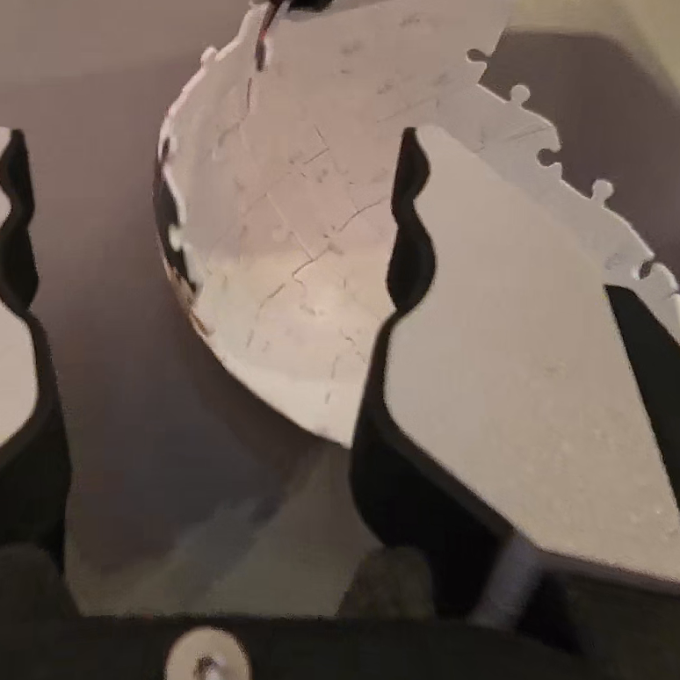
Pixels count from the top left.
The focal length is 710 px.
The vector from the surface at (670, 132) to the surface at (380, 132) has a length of 0.173 meters.
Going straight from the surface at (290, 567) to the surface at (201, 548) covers 0.031 meters.
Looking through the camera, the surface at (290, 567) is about 0.245 meters away.
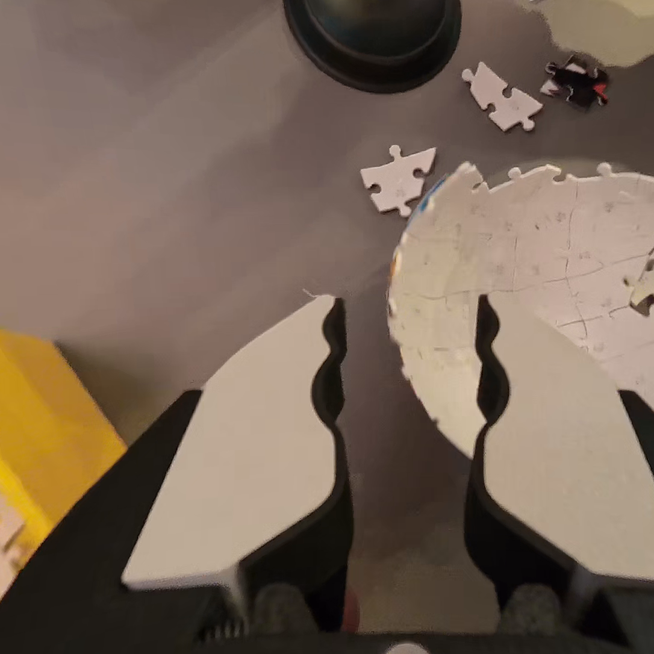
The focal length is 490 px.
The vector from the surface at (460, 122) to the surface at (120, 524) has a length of 0.247 meters.
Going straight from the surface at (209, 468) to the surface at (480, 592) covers 0.216 meters.
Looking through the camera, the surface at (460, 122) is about 0.252 meters away.
